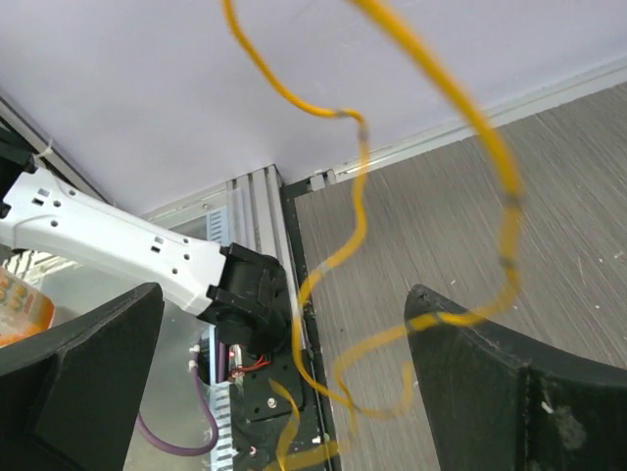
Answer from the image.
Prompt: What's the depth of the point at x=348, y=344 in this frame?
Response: 49.2 cm.

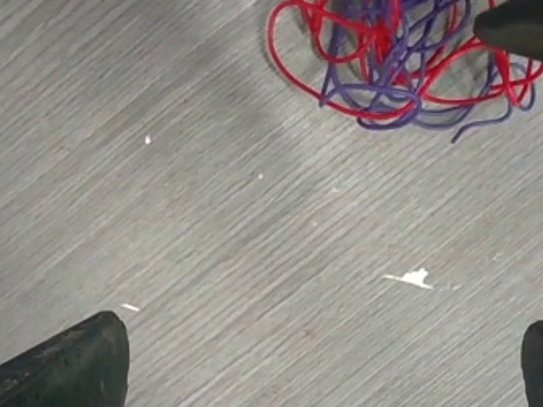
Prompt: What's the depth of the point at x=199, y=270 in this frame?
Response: 29.0 cm.

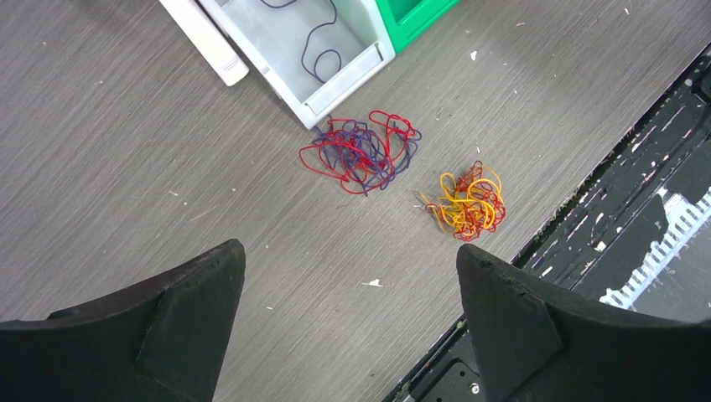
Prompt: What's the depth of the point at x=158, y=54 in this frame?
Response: 39.6 cm.

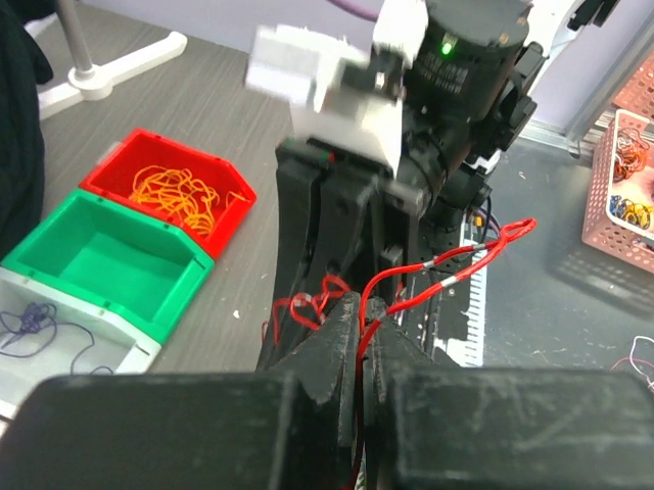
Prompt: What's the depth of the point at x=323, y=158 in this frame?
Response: 20.8 cm.

